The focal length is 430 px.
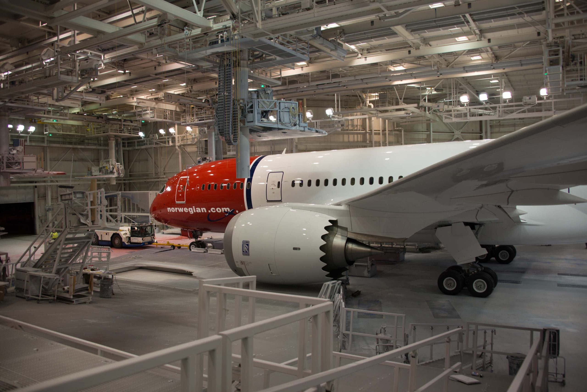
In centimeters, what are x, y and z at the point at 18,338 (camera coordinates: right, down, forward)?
(-320, 166, 497)

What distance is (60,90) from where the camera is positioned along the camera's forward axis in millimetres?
16297

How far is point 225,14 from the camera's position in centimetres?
1298

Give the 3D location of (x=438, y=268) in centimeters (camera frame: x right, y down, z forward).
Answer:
(468, 236, 1378)

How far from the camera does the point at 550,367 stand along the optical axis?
587 cm

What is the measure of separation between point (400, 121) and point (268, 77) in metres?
13.2

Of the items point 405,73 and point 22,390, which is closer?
point 22,390

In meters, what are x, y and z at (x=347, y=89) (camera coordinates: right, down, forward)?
(2.48, -4.88, 19.58)

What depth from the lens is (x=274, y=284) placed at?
37.3 feet

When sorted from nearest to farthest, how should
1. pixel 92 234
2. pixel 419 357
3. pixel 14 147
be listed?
pixel 419 357, pixel 92 234, pixel 14 147

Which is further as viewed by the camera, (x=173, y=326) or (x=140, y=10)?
(x=140, y=10)

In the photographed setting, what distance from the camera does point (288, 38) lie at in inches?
495

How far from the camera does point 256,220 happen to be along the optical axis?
403 inches

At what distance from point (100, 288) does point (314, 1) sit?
8413 mm

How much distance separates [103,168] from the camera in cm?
2995

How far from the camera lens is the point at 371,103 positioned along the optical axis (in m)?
26.0

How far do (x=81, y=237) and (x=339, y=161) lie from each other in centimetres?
718

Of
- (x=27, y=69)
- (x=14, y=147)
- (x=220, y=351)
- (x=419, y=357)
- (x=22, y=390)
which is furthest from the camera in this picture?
(x=14, y=147)

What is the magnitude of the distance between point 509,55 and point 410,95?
10746 mm

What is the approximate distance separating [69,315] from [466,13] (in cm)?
1168

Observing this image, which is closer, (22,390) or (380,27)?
(22,390)

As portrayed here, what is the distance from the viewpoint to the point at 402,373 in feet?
17.8

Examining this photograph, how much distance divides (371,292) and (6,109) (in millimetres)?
16435
